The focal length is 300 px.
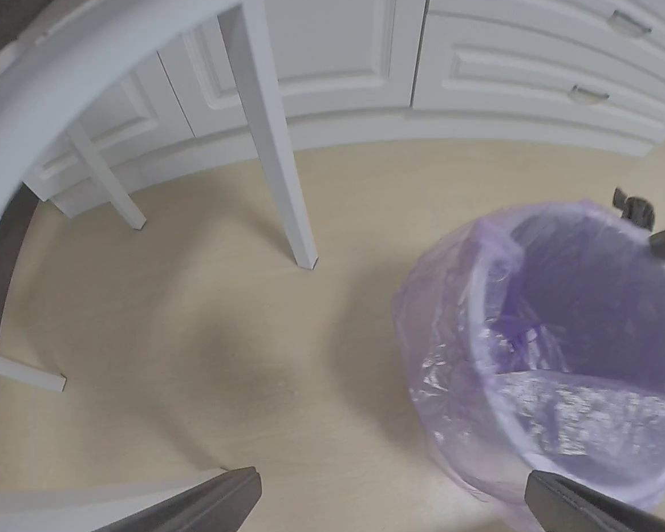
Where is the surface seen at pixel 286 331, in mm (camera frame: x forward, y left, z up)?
(416, 67, -91)

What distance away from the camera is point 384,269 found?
453 mm

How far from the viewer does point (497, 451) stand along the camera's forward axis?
12.6 cm

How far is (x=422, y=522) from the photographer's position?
260 millimetres

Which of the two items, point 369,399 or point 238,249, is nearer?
point 369,399

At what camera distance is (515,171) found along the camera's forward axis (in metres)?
0.56

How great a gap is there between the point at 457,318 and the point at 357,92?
0.49 meters

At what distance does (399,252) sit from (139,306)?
44.2 cm

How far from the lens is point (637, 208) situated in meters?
0.36

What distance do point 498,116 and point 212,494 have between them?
2.406 ft

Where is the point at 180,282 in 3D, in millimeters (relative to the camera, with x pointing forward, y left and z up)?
(482, 254, -19)

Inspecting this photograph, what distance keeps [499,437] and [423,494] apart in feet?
0.80

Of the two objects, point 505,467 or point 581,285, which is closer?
point 505,467

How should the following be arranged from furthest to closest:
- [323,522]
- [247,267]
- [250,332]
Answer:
[247,267]
[250,332]
[323,522]

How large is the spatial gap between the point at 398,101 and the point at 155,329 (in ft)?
1.87

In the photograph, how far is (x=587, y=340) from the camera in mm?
226

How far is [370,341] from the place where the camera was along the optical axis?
396 millimetres

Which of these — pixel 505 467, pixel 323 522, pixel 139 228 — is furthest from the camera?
pixel 139 228

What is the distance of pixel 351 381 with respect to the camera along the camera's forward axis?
36.9 cm

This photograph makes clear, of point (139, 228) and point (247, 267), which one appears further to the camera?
point (139, 228)

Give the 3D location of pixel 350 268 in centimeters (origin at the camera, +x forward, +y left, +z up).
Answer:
(46.0, -2.7, -0.4)

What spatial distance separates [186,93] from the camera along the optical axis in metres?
0.46

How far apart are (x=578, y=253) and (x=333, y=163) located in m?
0.48
